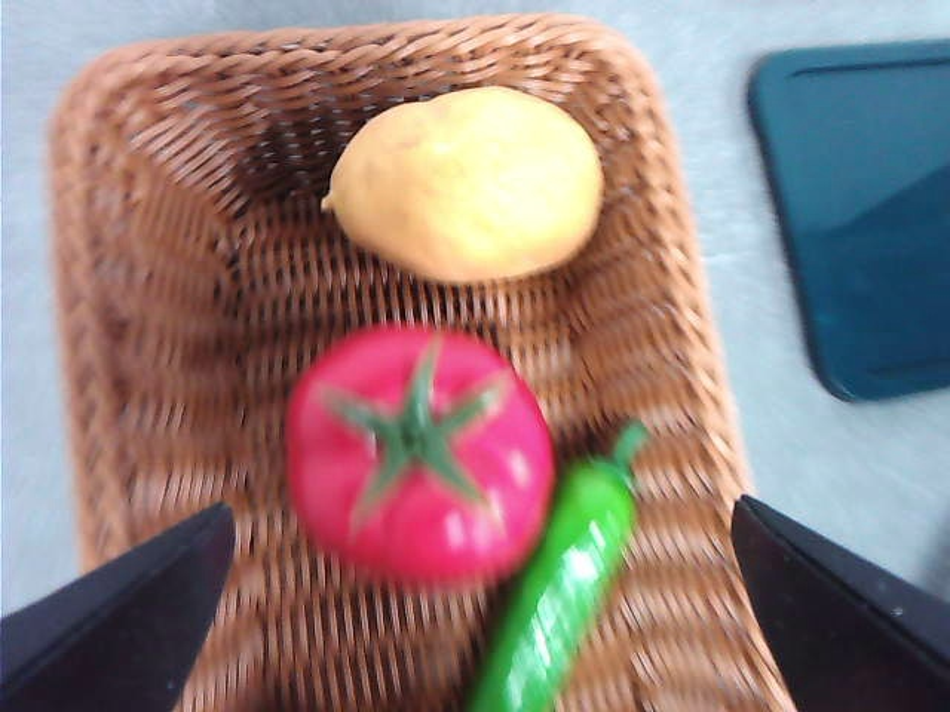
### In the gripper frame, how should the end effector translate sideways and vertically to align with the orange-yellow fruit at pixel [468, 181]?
Left 1 centimetre / up 5 centimetres

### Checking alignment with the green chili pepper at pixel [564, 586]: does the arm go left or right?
Right

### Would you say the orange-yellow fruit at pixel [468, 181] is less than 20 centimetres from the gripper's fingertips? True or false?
True

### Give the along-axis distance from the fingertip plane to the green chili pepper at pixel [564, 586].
About 8 centimetres

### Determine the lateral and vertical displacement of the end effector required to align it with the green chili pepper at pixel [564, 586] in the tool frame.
Right 3 centimetres, then down 8 centimetres

